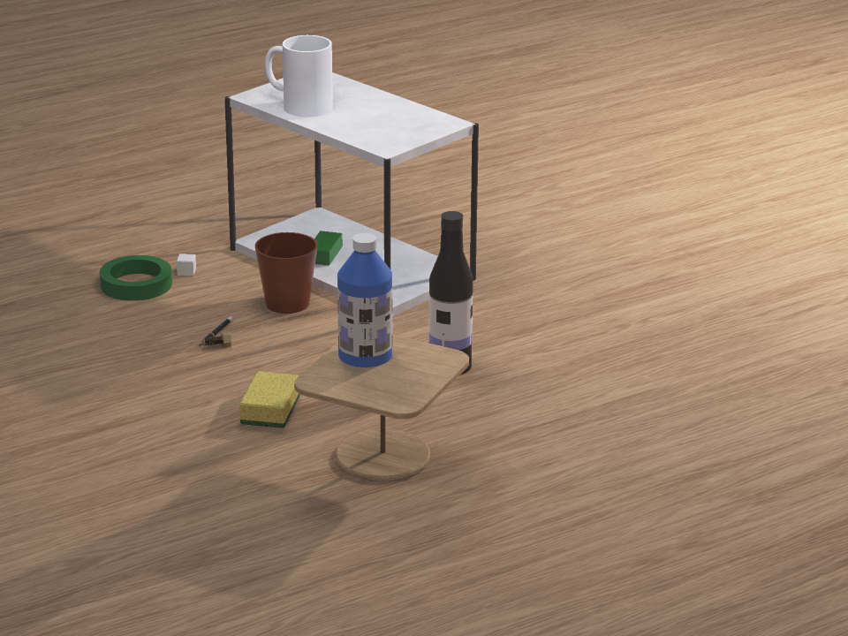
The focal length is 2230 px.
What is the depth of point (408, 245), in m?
3.438
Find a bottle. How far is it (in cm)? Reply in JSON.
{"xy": [451, 291], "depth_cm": 303.2}
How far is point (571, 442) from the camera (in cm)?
293.1
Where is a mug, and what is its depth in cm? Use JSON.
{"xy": [304, 75], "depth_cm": 324.0}
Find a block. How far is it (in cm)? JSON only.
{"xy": [328, 246], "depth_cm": 337.4}
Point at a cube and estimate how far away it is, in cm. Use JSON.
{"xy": [186, 265], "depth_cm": 335.9}
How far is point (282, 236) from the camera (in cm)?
328.3
